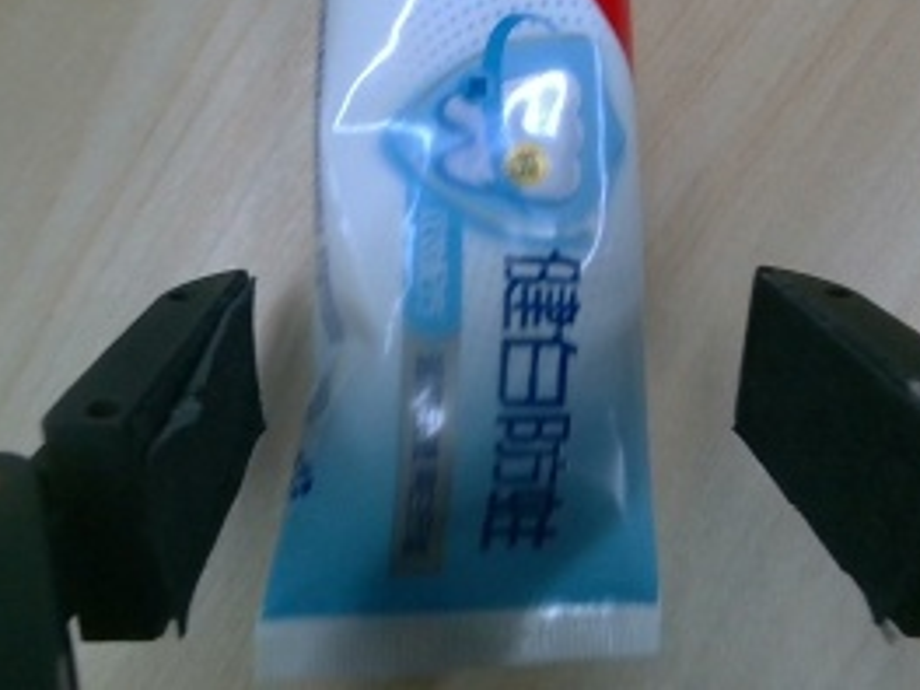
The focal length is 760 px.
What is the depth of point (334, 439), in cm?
10.1
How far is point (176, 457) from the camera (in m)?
0.073
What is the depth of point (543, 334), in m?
0.099
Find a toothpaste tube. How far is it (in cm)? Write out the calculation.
Position in the image: (480, 271)
Endpoints: (320, 266), (641, 266)
Apparent span = 641 − 320 = 321 px
Real span ≈ 4.3 cm
Distance from the camera = focal length × real span ÷ apparent span = 760 × 4.3 ÷ 321 = 10.2 cm
